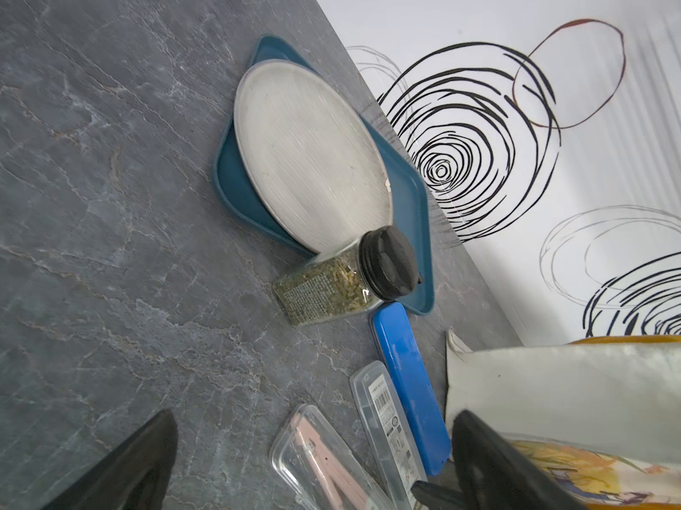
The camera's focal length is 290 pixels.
**Relative to the gripper's current aim, how far over and up or down is the case seen at 321,458 (cm)?**
0.4cm to the right / 13.1cm down

**Along the direction of approach, how far does the case seen at 321,458 lie ahead of the tips (cm)?**
6.3cm

